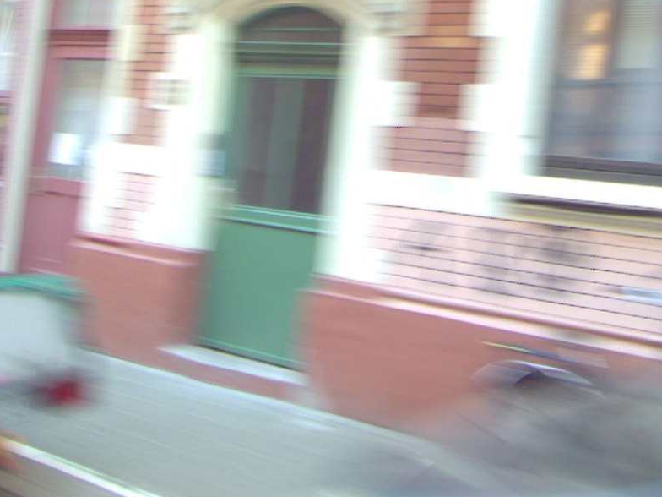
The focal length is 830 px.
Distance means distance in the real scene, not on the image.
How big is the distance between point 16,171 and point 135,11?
6.55 feet

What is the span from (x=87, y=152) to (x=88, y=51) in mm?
921

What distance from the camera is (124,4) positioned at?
698cm

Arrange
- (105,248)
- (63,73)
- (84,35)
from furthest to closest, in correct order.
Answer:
(63,73) → (84,35) → (105,248)

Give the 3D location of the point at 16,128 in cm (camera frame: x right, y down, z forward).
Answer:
(-309, -109, 766)

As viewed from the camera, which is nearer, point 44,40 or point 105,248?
point 105,248

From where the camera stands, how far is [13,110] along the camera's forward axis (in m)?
7.69

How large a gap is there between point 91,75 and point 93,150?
27.7 inches

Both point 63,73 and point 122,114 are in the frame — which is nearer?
point 122,114

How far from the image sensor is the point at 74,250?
762 cm

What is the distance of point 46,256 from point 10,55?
2.20 meters

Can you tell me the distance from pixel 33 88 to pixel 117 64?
1300 mm

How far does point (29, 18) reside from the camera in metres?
7.59

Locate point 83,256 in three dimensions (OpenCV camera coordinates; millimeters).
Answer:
(-2229, 66, 7003)

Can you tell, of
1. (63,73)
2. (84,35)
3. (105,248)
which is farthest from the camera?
(63,73)

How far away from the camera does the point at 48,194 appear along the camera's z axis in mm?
7796

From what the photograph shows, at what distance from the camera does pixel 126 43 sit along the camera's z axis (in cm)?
696

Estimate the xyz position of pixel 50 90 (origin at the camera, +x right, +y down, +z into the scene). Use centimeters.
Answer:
(-284, -146, 784)

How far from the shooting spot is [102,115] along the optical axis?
784cm

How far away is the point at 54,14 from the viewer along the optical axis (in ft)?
25.6

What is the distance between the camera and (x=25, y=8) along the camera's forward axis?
7636 millimetres

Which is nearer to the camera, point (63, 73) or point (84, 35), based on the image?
point (84, 35)

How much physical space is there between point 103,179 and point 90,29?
153 centimetres
